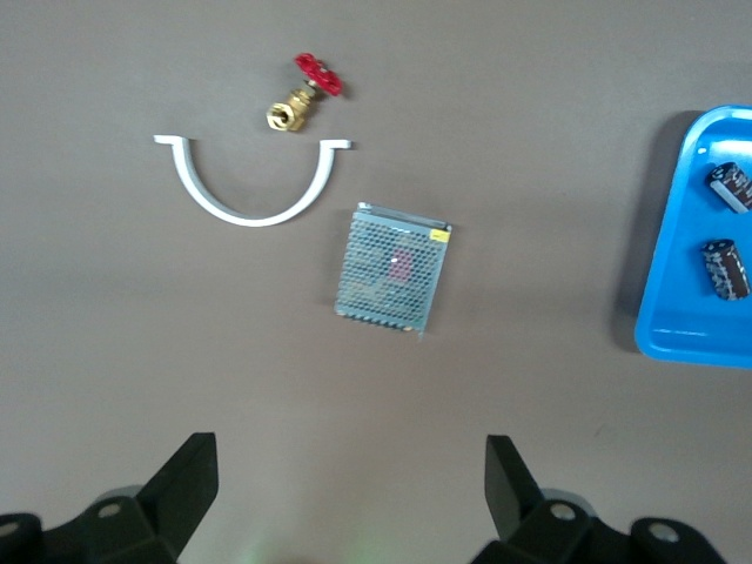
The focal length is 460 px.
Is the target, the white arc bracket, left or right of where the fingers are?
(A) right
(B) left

(B)

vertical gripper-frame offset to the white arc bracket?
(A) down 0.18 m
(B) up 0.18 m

(B)

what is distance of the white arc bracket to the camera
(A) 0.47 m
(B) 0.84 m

(A)

